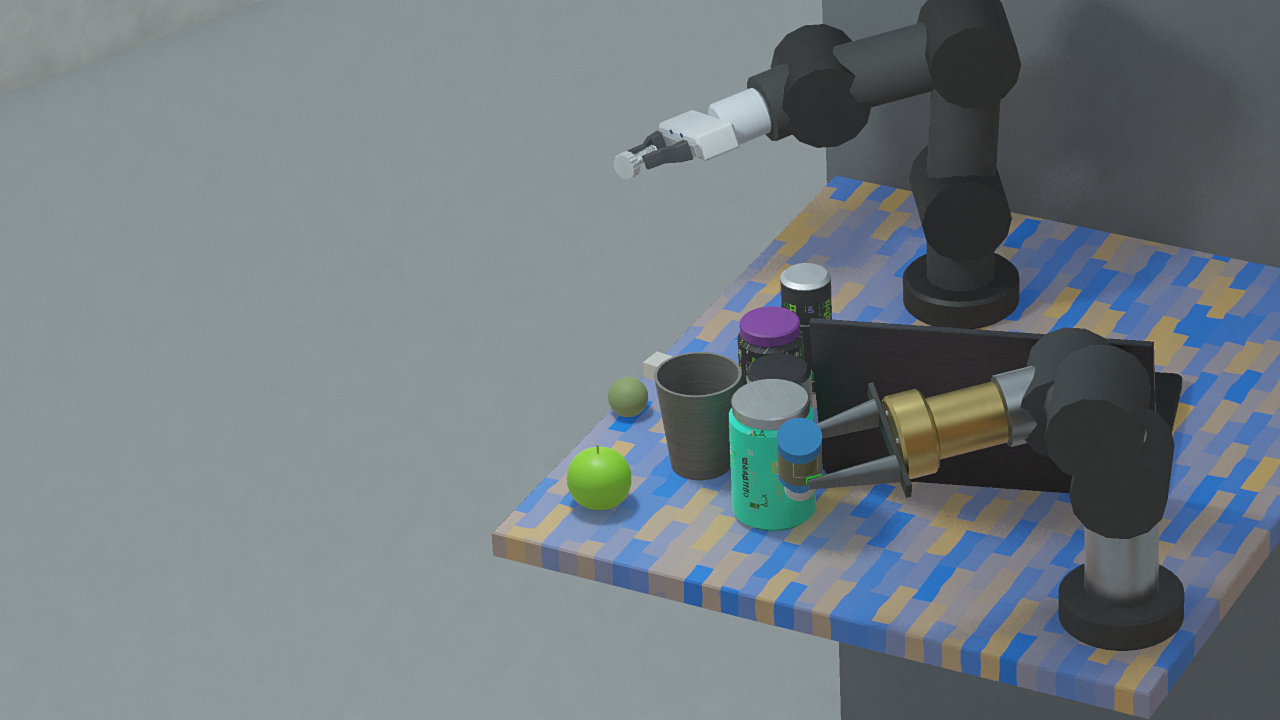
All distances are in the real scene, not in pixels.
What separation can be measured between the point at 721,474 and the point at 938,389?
0.266 m

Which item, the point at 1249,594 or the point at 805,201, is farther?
the point at 805,201

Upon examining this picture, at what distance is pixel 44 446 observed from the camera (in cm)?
718.2

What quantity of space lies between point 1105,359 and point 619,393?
25.75 inches

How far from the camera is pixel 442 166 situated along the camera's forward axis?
25.685 feet

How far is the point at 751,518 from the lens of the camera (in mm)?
5227

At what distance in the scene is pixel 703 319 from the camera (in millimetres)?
5601

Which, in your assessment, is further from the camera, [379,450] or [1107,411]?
[379,450]

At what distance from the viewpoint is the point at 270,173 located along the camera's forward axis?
25.697 feet

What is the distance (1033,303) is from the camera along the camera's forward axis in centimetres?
560.1

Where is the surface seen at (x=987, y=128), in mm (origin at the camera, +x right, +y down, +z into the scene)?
(367, -244, 5469)

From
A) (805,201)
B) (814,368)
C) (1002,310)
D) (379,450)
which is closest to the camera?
(814,368)

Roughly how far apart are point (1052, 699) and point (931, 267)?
739 mm

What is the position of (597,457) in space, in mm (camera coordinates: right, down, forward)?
(-43, 99, 5253)

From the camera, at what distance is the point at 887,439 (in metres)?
5.044

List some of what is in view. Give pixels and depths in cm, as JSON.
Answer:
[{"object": "bolt", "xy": [630, 163], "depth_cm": 546.3}, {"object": "ball", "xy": [628, 396], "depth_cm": 540.7}]

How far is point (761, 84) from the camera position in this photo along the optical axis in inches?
216.26

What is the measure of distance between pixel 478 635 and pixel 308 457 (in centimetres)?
51.6
